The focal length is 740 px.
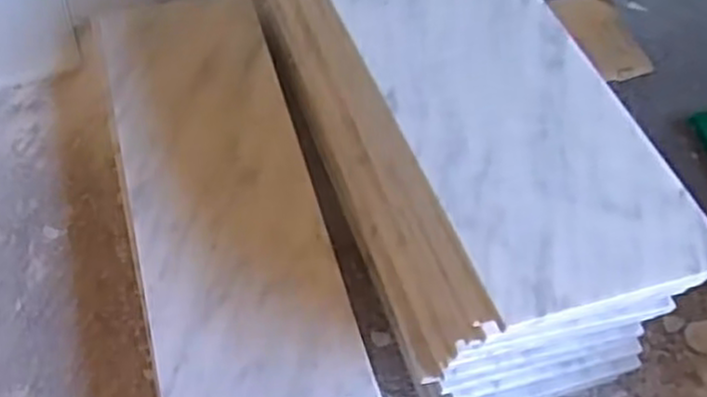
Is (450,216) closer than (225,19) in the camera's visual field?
Yes

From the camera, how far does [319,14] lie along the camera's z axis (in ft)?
1.983

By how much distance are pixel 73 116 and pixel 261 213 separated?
0.794ft

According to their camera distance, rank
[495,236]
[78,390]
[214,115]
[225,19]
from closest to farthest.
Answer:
1. [495,236]
2. [78,390]
3. [214,115]
4. [225,19]

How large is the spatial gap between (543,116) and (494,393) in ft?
0.662

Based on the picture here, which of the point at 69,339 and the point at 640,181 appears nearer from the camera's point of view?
the point at 640,181

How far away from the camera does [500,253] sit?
0.462 m

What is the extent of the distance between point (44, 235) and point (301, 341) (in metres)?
0.256

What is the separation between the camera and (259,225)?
0.596 metres

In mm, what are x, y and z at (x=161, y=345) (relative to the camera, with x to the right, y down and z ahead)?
(-142, 108, 526)

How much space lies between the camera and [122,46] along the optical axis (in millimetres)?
693

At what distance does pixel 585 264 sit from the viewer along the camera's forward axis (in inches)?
18.25

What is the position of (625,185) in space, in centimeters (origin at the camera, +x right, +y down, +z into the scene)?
(16.7, -0.7, 50.1)

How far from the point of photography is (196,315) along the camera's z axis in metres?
0.544

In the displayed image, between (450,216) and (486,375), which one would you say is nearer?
(450,216)

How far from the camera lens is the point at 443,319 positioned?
1.625 feet

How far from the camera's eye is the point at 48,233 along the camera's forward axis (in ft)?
2.037

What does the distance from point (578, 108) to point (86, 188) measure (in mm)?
414

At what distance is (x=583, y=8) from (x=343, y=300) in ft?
1.494

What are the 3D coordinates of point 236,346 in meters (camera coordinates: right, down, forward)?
(-0.087, 0.110, 0.537)

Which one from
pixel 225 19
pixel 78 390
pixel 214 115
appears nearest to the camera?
pixel 78 390

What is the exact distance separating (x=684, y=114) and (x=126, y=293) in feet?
1.897

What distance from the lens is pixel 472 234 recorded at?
466mm
